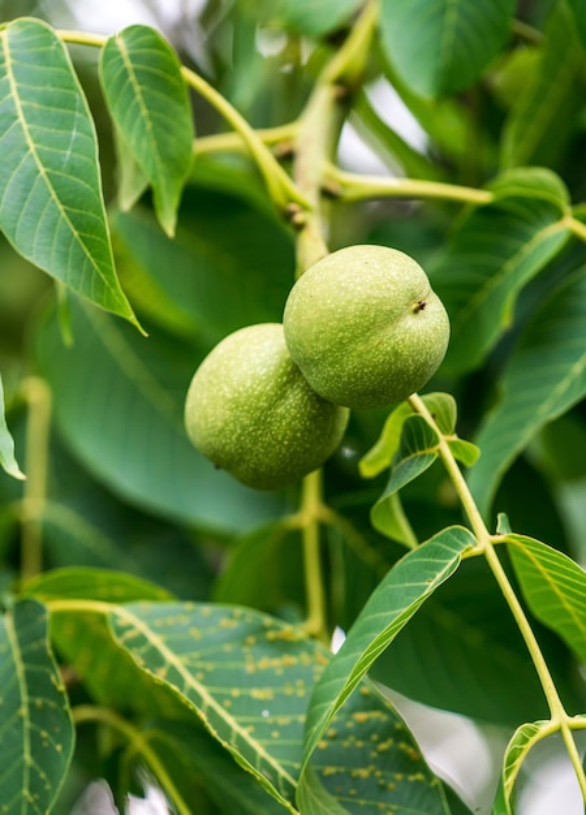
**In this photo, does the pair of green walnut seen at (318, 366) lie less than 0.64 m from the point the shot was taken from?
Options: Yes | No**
Yes

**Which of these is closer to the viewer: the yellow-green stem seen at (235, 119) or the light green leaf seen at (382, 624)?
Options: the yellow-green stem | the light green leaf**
the light green leaf

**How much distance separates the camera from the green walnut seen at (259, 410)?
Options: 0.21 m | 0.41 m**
0.41 m

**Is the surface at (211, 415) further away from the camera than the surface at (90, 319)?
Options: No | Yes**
No

